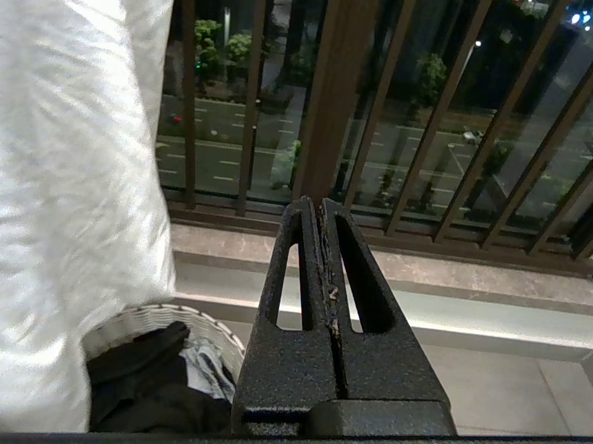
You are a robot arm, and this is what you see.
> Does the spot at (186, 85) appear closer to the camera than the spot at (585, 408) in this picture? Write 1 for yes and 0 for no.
1
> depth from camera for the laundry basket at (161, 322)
75.7 cm
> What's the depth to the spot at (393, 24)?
73.2 cm
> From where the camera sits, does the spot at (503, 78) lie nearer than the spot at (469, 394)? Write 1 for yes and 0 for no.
1
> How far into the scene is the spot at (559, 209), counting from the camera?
96.3 cm
